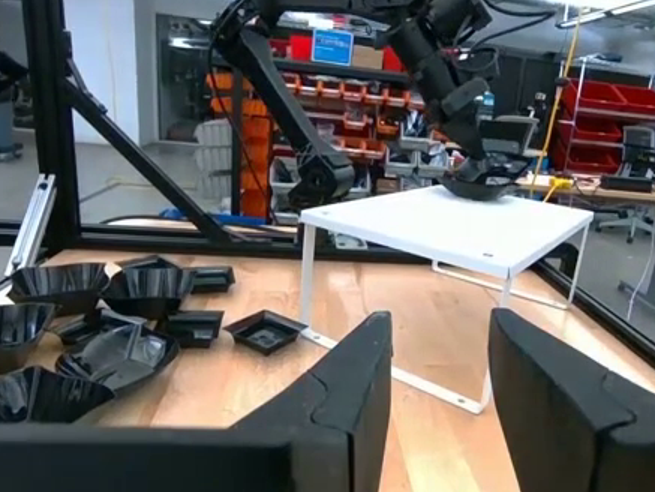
Q1. Determine whether pixel (522, 78) or pixel (438, 395) is closer to the camera.
A1. pixel (438, 395)

Q2. What's the z-distance of pixel (511, 197) from the camera (millimetres)?
A2. 642

Q3. Pixel (21, 467) vs pixel (198, 287), which is nearer the lens?
A3. pixel (21, 467)

Q4. I want to know how far pixel (87, 6) is from the camera. I need it in millimetres.
A4. 4274

Q5. How far from the camera would you say pixel (444, 251) is (millimetres)?
A5. 394

Q6. dist pixel (198, 287) to pixel (522, 78) (millimetres)?
A6. 4320

